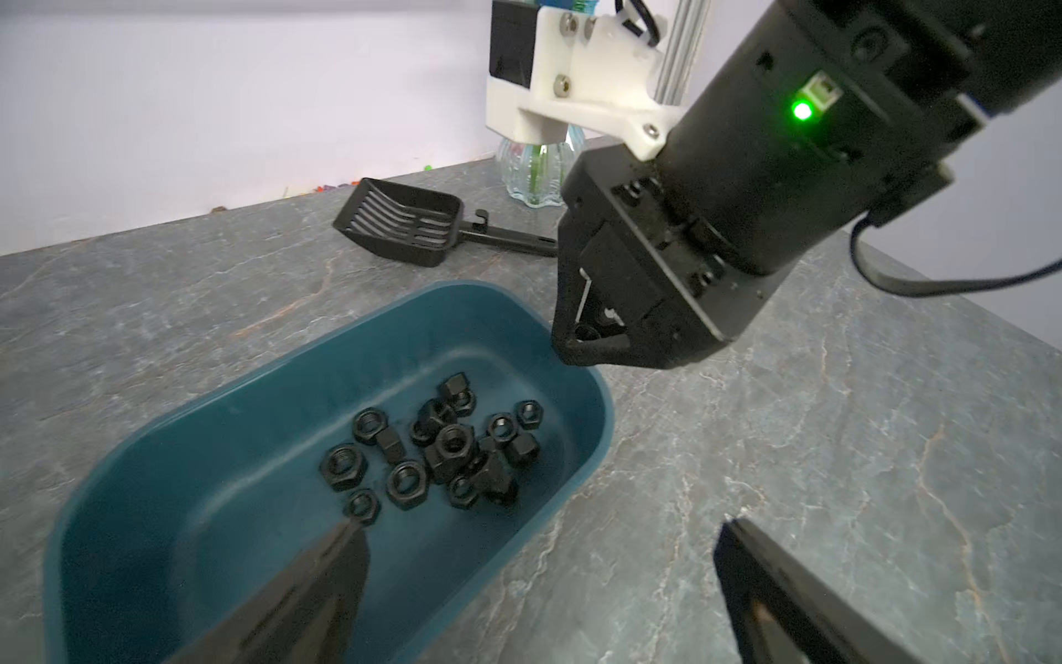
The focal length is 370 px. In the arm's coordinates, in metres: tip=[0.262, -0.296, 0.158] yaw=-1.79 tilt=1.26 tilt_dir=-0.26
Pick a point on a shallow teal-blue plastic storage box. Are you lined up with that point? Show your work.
Shallow teal-blue plastic storage box: pixel (208, 499)
Going straight down, the gripper lands at: (508, 637)
Gap right in the picture ≈ -0.179 m
Gap up in the picture ≈ 0.057 m
Picture right, in the arm's axes = (cos(yaw), sin(yaw)) = (cos(-1.79), sin(-1.79)) = (-0.217, -0.976)
Picture up, in the arm's axes = (-sin(yaw), cos(yaw)) = (0.976, -0.217)
Move = gap right × picture right + gap up × picture up = -0.179 × (-0.217, -0.976) + 0.057 × (0.976, -0.217) = (0.094, 0.162) m
New position = tip + move = (0.262, -0.296) + (0.094, 0.162) = (0.356, -0.134) m
Length of the move = √(0.094² + 0.162²) = 0.187 m
Lined up (within 0.02 m)? 0.187 ≥ 0.02, so no
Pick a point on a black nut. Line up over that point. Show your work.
Black nut: pixel (344, 464)
Going straight down, the gripper lands at: (508, 637)
Gap right in the picture ≈ -0.111 m
Gap up in the picture ≈ 0.083 m
Picture right, in the arm's axes = (cos(yaw), sin(yaw)) = (cos(-1.79), sin(-1.79)) = (-0.217, -0.976)
Picture up, in the arm's axes = (-sin(yaw), cos(yaw)) = (0.976, -0.217)
Move = gap right × picture right + gap up × picture up = -0.111 × (-0.217, -0.976) + 0.083 × (0.976, -0.217) = (0.105, 0.090) m
New position = tip + move = (0.262, -0.296) + (0.105, 0.090) = (0.367, -0.206) m
Length of the move = √(0.105² + 0.090²) = 0.138 m
Already lined up (within 0.02 m)? 0.138 ≥ 0.02, so no
